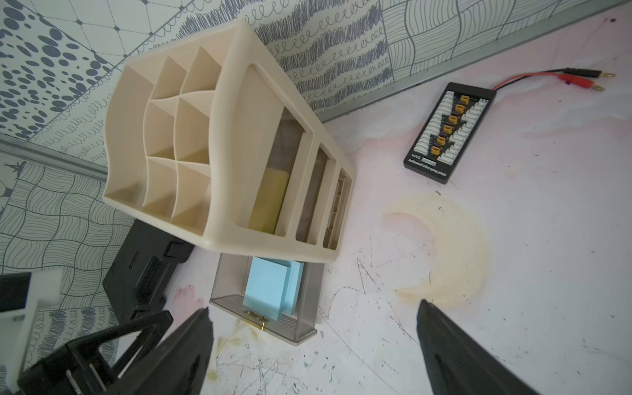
How far away from the fingertips is the cream organizer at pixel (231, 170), in cm? A rough figure will do.
=> approximately 11 centimeters
What movement along the gripper's own three axes takes its tips to the black connector board at pixel (446, 133), in cm? A rough figure will do.
=> right by 20 centimeters, up by 1 centimeter, forward by 27 centimeters
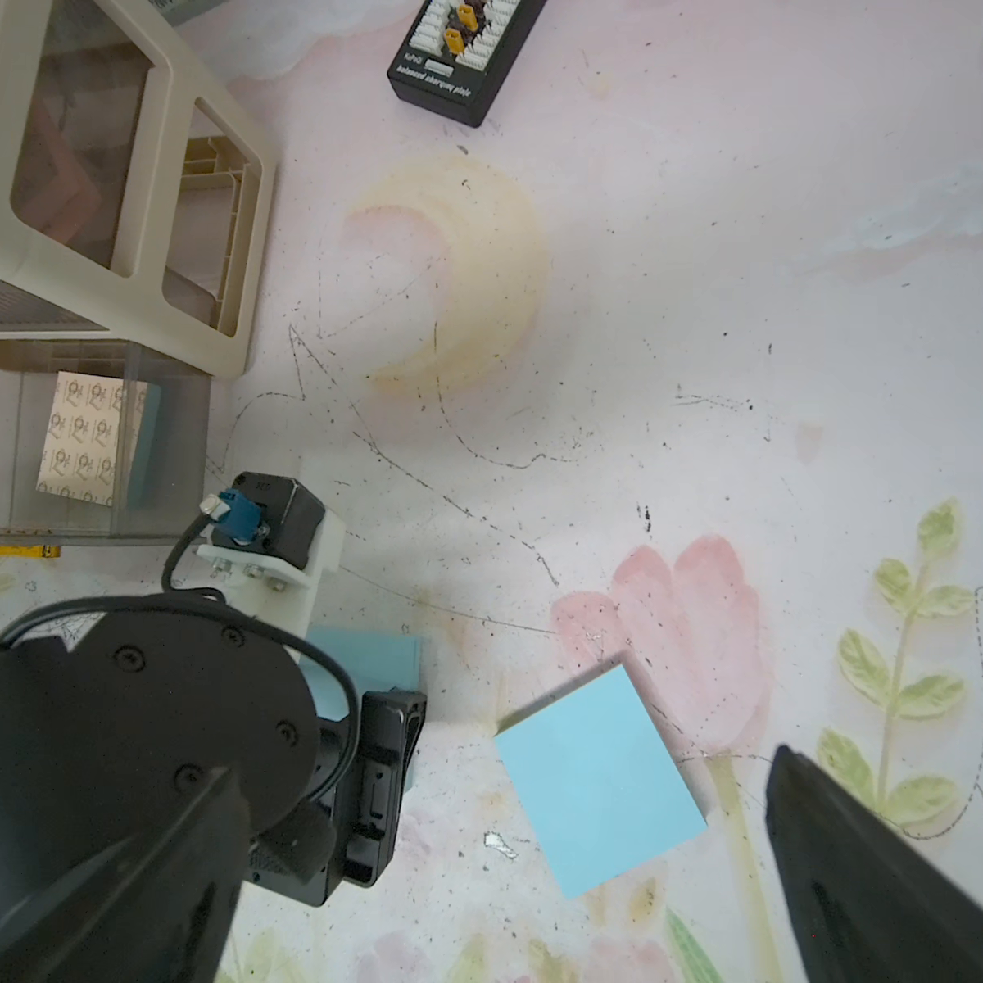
How far away from the fingertips is the black connector board at pixel (452, 63), in cm? A rough figure will do.
=> approximately 38 centimeters
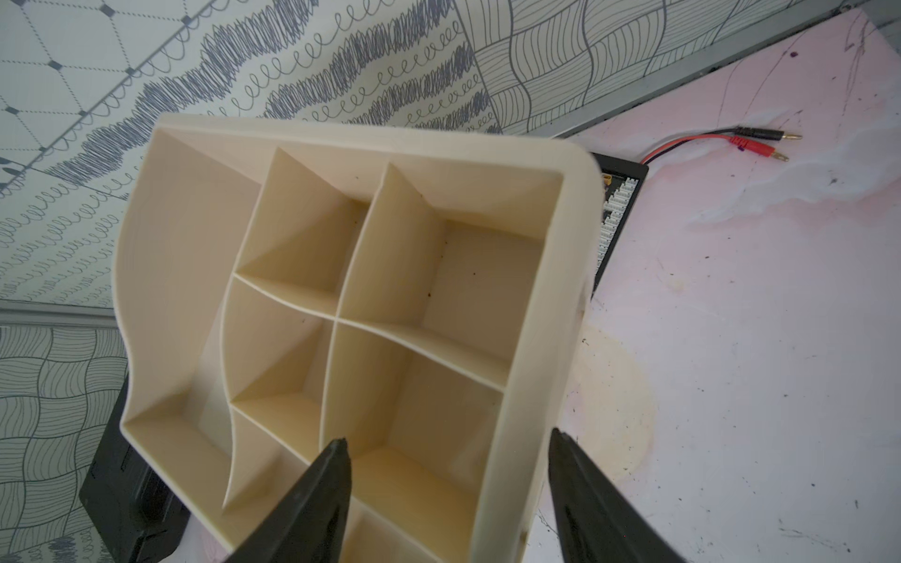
How far away from the fingertips is the organiser at pixel (355, 290), in cm? A rough figure will do.
=> approximately 5 centimeters
